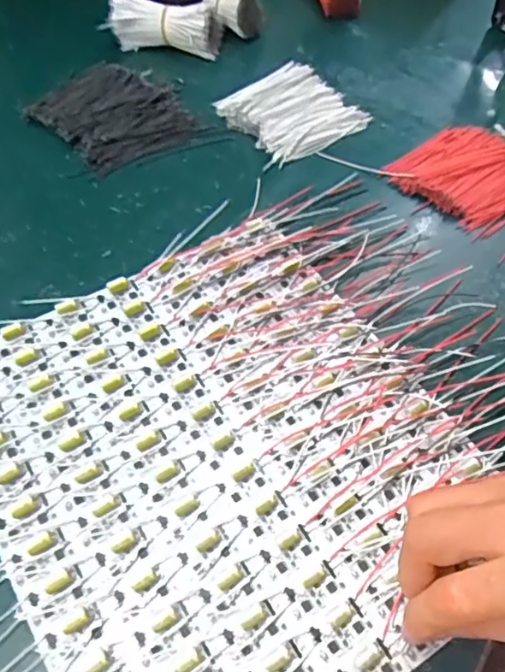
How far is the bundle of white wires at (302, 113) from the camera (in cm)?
46.2
